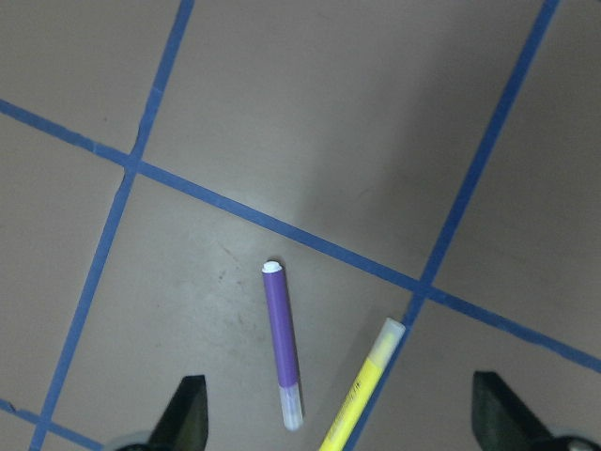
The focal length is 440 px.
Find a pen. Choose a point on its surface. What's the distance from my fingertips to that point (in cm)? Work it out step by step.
Where the fingertips would meet: pixel (336, 383), depth: about 16.0 cm
Pen: pixel (274, 279), depth: about 33.2 cm
Ahead = object depth - fingertip depth = 33.2 - 16.0 = 17.2 cm
Right of the fingertips: about -3.4 cm
Down from the fingertips: about -1.8 cm
Total distance = sqrt(ahead^2 + right^2 + down^2) = sqrt(17.2^2 + (-3.4)^2 + (-1.8)^2) = 17.6 cm
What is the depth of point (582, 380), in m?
0.341
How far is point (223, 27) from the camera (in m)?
0.319
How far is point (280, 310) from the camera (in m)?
0.337
